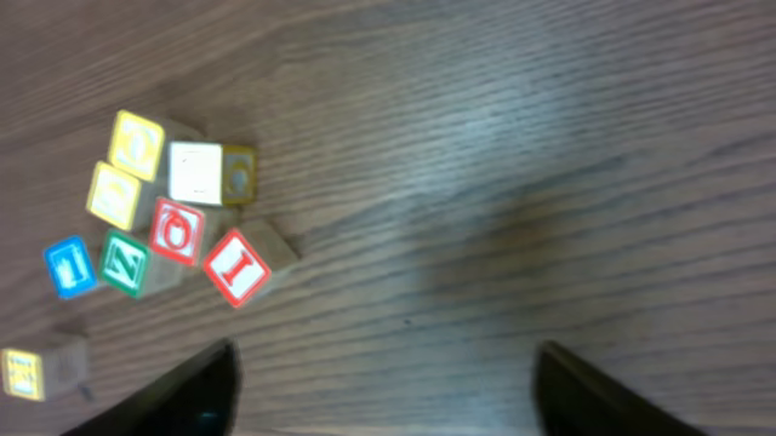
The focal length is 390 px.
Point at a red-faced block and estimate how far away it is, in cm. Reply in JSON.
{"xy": [251, 259], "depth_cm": 19.0}
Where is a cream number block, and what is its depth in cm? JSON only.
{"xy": [211, 167], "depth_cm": 19.1}
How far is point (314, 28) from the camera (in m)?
0.202
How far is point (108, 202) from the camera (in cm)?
21.1
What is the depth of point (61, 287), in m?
0.226
